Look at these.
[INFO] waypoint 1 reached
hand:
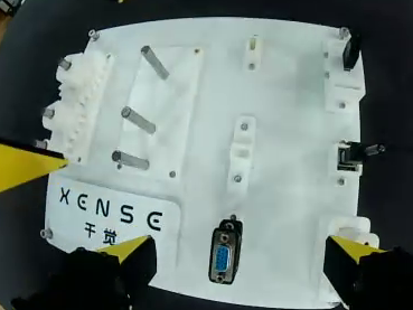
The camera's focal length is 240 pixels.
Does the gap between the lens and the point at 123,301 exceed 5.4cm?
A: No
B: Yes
B
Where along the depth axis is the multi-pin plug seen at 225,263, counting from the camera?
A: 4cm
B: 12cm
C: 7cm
B
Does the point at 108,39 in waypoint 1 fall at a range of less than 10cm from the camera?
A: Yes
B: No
B
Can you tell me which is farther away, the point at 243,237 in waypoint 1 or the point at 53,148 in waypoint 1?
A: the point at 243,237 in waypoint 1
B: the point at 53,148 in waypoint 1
B
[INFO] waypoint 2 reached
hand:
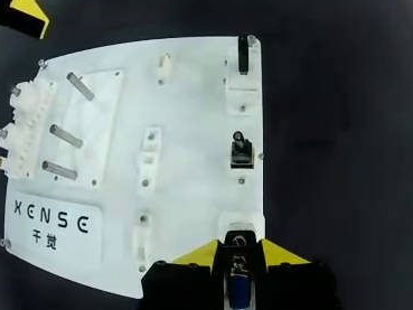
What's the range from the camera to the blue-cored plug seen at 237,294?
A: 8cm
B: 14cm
A
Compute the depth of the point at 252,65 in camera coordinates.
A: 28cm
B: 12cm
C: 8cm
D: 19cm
D
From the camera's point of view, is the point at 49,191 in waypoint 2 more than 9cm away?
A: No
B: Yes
B
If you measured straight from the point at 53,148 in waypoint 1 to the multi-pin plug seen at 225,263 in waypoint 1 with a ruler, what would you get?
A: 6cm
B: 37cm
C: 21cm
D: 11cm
C
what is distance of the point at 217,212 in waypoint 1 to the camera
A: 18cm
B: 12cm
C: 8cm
A
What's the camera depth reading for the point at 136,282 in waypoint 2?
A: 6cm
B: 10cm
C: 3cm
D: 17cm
D
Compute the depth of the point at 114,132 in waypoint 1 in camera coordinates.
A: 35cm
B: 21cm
B
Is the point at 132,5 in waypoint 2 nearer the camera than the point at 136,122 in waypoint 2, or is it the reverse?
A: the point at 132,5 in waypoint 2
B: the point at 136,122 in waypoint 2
B
